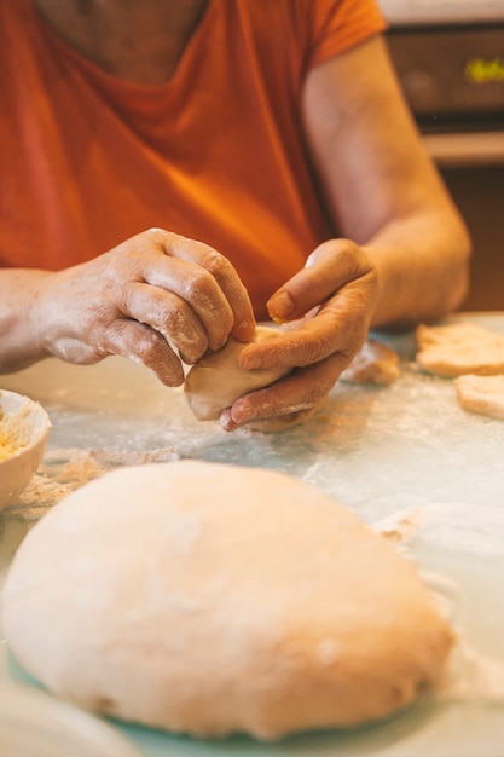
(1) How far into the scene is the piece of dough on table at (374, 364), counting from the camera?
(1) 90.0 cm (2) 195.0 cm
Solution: (1)
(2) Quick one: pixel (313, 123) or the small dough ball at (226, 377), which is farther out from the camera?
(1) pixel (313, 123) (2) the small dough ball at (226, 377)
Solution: (1)
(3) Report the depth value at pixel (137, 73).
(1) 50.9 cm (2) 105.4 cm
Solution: (2)
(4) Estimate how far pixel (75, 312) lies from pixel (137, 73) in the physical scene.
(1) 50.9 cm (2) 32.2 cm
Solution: (2)
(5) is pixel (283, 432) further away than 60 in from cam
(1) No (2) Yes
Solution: (1)
